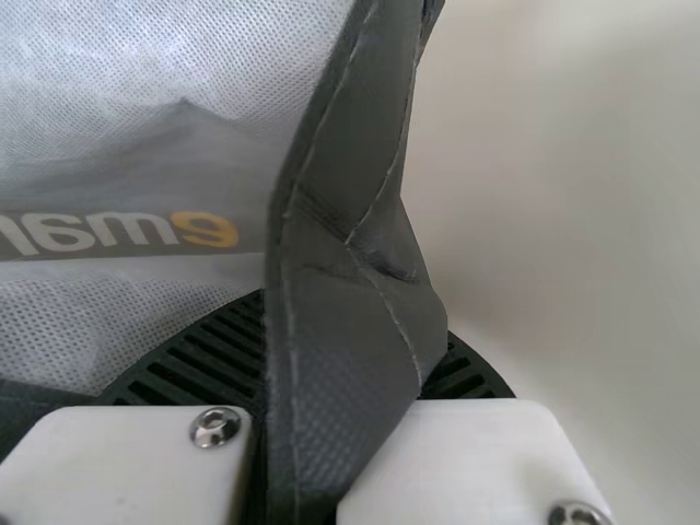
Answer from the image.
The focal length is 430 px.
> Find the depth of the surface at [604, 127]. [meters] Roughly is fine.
That's 0.26 metres.
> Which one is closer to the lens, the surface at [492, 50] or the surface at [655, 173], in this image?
It looks like the surface at [655, 173] is nearer.
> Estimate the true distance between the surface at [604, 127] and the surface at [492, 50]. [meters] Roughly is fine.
Around 0.09 metres, point to point.
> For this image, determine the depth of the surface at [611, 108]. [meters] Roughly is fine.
Roughly 0.26 metres from the viewpoint.
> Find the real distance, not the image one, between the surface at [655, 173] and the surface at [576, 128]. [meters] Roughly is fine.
Just about 0.05 metres.
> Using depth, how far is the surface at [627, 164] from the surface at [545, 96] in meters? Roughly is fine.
It's about 0.07 metres.
